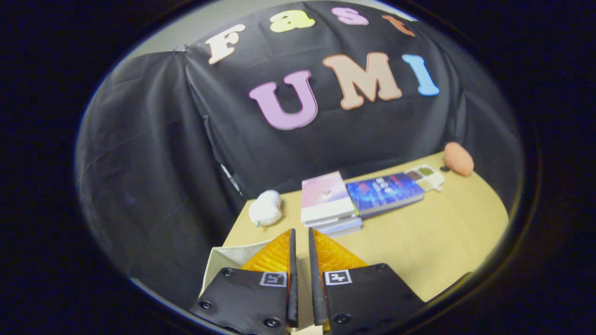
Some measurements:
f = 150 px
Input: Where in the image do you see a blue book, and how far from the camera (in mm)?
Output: (384, 192), 472 mm
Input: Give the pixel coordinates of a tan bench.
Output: (419, 237)
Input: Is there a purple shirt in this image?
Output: Nope
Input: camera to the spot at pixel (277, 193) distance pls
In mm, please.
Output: Approximately 656 mm
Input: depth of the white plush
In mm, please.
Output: Approximately 540 mm
